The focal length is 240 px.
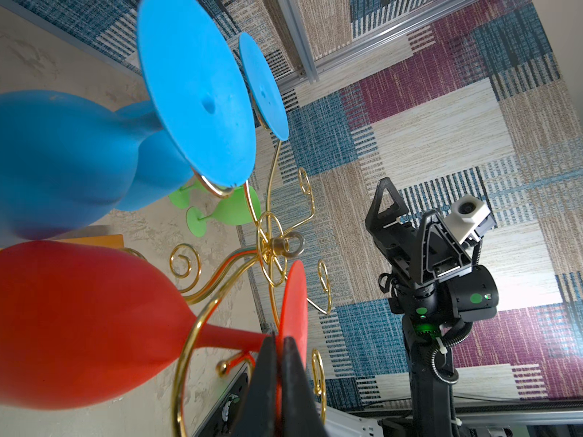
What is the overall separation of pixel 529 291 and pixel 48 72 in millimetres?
1111

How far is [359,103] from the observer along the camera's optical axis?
2.466 ft

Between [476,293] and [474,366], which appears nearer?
[476,293]

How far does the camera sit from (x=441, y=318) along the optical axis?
1.287 ft

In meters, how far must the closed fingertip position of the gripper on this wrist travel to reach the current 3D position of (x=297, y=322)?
0.02

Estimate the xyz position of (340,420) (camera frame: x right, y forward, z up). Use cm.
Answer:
(9.5, 49.5, -37.0)

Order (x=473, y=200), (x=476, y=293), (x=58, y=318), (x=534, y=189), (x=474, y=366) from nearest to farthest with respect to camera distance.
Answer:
(x=58, y=318), (x=473, y=200), (x=476, y=293), (x=534, y=189), (x=474, y=366)

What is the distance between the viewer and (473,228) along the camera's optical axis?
341 mm

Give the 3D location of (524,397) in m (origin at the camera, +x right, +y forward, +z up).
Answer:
(0.609, 0.685, -0.436)

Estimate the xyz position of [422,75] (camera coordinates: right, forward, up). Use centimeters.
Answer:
(37.2, 70.2, 38.1)

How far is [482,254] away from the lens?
0.68m

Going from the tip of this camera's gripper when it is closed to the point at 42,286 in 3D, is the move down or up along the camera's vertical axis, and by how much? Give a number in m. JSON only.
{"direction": "up", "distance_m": 0.018}

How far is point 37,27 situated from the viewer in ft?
1.20

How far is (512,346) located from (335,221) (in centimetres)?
54.7

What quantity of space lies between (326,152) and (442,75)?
367 mm

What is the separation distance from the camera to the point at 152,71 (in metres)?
0.09

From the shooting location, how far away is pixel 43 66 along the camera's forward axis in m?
0.36

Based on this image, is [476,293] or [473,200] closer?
[473,200]

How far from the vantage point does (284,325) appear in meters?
0.10

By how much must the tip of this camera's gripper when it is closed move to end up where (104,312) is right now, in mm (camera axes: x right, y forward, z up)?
(-81, 15, 7)

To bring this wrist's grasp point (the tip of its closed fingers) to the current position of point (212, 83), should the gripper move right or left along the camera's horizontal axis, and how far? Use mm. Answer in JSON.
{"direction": "left", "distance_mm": 37}

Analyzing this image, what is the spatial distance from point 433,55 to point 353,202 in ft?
1.44

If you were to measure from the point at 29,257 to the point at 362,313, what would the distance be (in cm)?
79.1

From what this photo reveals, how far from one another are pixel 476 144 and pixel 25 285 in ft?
2.83

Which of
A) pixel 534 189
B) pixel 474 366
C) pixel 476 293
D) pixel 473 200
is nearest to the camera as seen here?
pixel 473 200

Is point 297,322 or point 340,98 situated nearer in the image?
point 297,322

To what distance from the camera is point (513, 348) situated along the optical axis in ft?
2.23
